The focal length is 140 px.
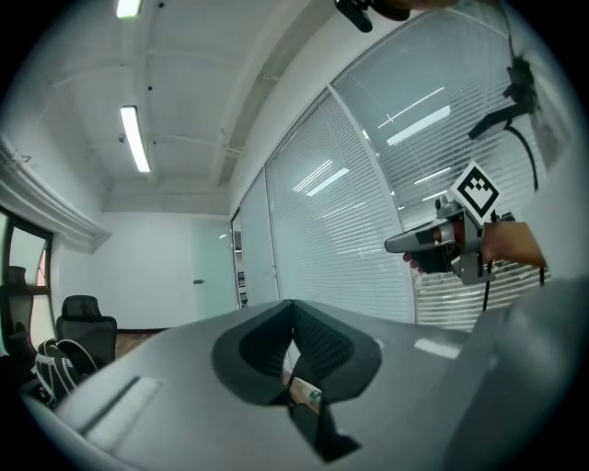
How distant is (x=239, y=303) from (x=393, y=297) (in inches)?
104.21

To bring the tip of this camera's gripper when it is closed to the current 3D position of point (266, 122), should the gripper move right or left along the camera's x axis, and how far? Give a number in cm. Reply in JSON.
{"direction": "left", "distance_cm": 31.3}

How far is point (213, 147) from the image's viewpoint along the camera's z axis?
77.71 inches

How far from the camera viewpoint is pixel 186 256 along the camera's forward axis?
209.4 centimetres

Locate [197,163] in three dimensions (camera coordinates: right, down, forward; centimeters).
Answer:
(-177.3, -130.9, 216.4)

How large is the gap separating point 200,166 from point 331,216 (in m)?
2.77

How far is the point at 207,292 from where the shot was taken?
84.27 inches

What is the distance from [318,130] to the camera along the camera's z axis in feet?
2.62

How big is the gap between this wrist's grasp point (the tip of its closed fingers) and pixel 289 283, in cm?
102.3

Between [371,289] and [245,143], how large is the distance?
2.60m

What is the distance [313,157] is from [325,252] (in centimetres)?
62.0

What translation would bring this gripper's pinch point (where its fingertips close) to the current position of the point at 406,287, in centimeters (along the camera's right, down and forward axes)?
(44.5, 16.4, 32.4)

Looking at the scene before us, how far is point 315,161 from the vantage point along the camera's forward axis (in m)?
0.84

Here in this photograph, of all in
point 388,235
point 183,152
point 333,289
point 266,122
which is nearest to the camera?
point 388,235

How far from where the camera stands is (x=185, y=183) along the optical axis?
237.8 cm

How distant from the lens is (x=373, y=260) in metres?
0.56

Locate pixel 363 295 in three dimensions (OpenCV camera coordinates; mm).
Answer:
(346, 303, 585)

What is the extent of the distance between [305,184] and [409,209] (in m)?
0.65

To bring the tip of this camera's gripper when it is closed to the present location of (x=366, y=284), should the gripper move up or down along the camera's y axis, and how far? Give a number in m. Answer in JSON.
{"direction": "down", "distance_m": 0.191}

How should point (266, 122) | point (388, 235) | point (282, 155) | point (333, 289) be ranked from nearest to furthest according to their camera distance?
1. point (388, 235)
2. point (333, 289)
3. point (282, 155)
4. point (266, 122)

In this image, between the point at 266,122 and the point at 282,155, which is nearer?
the point at 282,155

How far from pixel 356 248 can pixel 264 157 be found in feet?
4.45

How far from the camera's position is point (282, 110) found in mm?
1141

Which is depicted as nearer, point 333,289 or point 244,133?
point 333,289

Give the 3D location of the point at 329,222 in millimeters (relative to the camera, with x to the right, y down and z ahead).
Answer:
(211, -58, 764)

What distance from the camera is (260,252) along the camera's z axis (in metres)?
1.48

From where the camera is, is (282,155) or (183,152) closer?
(282,155)
